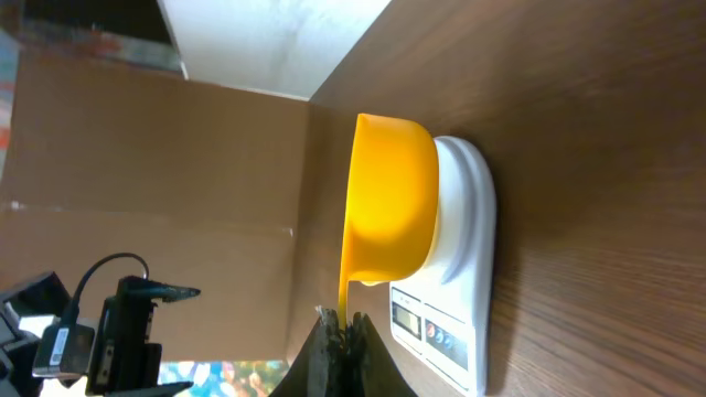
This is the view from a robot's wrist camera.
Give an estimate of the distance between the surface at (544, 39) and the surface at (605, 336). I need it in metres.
Looks like 0.210m.
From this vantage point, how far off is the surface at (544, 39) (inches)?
Roughly 10.5in.
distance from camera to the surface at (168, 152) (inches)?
Roughly 39.7in.
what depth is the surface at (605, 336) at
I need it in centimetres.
It's about 20.4cm away.
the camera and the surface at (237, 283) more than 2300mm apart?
Nope.
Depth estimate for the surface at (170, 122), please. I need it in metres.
I'd say 1.014m.
